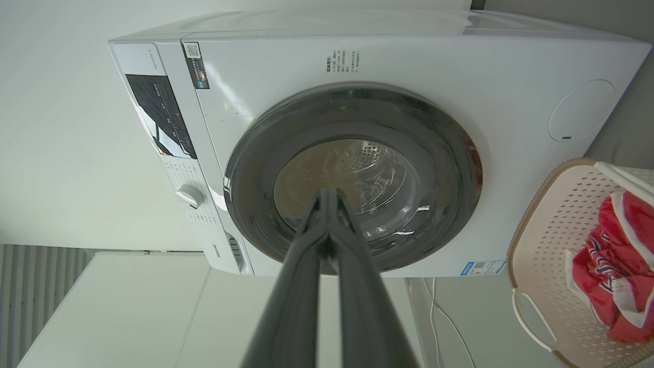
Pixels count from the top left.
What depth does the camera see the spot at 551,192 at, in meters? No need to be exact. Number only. 0.42
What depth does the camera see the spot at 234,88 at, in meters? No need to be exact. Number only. 0.39
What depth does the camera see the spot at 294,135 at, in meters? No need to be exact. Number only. 0.40
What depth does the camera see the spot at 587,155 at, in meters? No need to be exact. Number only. 0.47
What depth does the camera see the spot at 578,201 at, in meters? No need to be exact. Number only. 0.43
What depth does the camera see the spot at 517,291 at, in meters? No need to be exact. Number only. 0.48
